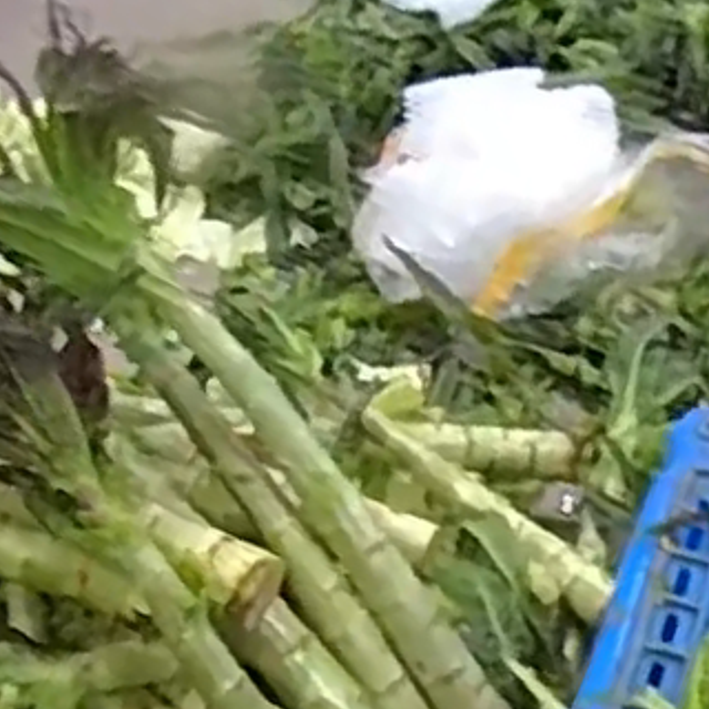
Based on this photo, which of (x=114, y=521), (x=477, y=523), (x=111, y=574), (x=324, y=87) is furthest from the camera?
(x=324, y=87)

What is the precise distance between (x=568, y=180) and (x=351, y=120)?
41.3cm

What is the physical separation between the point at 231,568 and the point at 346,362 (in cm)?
49.6

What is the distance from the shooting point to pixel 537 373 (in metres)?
1.494

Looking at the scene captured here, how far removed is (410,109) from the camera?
5.682 ft

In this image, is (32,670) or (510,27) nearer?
(32,670)

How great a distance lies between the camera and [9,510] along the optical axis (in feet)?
2.913

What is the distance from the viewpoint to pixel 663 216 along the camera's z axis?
156.4 cm

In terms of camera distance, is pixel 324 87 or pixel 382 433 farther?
pixel 324 87

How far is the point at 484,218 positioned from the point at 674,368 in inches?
14.45

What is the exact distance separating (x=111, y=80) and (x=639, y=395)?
0.638 metres

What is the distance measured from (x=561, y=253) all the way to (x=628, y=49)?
355 mm

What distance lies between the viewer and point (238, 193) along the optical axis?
2021mm

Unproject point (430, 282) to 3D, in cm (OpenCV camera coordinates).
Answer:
(8.8, -8.3, 152.8)

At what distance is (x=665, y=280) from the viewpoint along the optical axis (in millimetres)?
1581

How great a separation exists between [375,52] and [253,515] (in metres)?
1.148

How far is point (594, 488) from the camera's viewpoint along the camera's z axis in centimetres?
111.7

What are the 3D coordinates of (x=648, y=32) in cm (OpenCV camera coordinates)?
(38.6, -42.4, 176.7)

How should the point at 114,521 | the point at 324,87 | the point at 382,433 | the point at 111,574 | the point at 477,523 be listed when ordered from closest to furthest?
the point at 114,521 → the point at 111,574 → the point at 477,523 → the point at 382,433 → the point at 324,87

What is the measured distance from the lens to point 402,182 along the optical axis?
160.8cm

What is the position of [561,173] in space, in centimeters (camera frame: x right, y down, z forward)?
(24.6, -21.5, 158.3)

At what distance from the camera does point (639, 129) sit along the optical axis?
5.322 ft
